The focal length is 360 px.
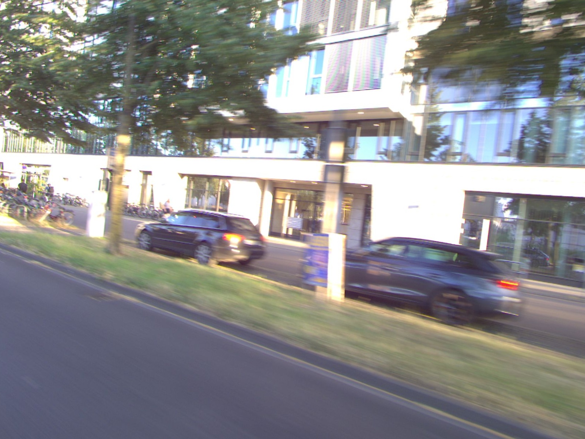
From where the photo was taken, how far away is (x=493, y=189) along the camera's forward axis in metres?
15.8

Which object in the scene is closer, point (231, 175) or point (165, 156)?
point (231, 175)

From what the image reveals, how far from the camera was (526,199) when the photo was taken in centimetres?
1528

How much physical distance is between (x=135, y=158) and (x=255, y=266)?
2435 centimetres

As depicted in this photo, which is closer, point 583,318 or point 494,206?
point 583,318

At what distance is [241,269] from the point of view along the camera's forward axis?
10.1 metres

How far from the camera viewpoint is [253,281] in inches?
294

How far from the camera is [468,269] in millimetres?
6300

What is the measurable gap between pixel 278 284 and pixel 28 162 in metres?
46.9

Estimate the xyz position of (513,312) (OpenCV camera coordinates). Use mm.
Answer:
(3791, 1529, 5947)

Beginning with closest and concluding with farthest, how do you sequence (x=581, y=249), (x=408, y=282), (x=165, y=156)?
(x=408, y=282)
(x=581, y=249)
(x=165, y=156)

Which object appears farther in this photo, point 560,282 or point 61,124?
point 61,124

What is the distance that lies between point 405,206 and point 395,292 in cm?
1195

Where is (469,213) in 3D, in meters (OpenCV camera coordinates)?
(8.29, -0.29, 16.47)

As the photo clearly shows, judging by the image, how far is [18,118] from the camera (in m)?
15.0

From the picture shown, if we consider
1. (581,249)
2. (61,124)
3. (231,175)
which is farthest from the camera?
(231,175)

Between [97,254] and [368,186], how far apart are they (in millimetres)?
14491

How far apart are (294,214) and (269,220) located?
229cm

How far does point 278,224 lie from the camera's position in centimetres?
2669

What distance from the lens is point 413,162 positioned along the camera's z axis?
18170 millimetres

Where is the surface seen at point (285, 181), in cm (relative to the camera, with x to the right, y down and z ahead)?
(-41, -237, 2350)

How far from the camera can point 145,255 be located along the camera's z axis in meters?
9.53

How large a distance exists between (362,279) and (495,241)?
11.8 meters
